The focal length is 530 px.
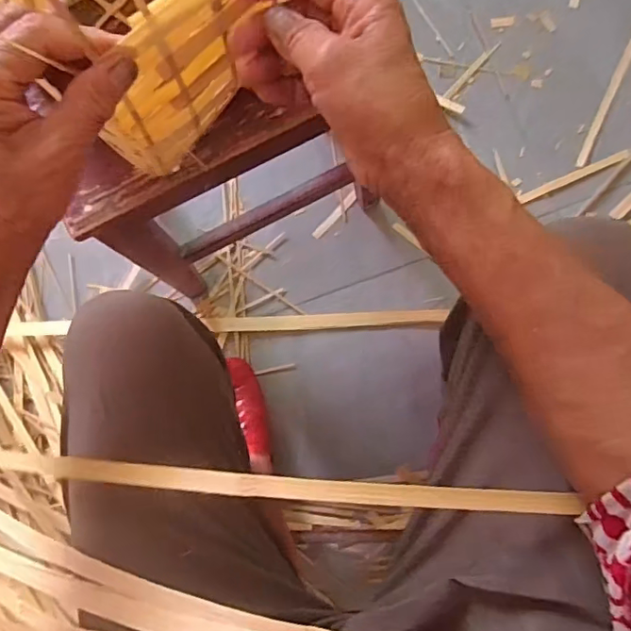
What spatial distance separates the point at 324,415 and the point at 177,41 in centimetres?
57.1

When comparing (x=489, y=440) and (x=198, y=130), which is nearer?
(x=489, y=440)

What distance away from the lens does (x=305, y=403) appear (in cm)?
78.4

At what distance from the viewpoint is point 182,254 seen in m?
0.630

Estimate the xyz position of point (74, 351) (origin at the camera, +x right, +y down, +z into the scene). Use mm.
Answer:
(-174, 25, 372)

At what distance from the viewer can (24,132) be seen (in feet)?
0.838

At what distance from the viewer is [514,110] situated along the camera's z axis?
83.4 centimetres

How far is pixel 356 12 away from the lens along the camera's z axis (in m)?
0.267

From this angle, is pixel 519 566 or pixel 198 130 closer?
pixel 519 566

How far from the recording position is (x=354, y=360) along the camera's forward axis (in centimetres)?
78.1

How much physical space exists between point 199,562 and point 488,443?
0.664ft

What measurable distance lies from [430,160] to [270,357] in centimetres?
56.9

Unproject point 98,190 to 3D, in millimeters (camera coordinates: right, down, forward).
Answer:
(-183, -104, 433)

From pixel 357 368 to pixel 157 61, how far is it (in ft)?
1.787

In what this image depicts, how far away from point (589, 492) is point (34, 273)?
0.800 metres

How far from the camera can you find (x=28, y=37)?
24.3 centimetres

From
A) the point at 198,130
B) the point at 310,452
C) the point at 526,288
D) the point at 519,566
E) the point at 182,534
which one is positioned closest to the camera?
the point at 526,288

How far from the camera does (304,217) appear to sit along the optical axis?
802 mm

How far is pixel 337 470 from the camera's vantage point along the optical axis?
763 millimetres

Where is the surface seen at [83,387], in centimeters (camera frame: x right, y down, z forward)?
(-16.3, 5.0, 36.3)

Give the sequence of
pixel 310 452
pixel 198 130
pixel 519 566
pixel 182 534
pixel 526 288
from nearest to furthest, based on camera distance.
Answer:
pixel 526 288 → pixel 519 566 → pixel 182 534 → pixel 198 130 → pixel 310 452

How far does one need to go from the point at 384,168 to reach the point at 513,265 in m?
0.077

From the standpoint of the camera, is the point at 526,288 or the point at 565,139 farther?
the point at 565,139
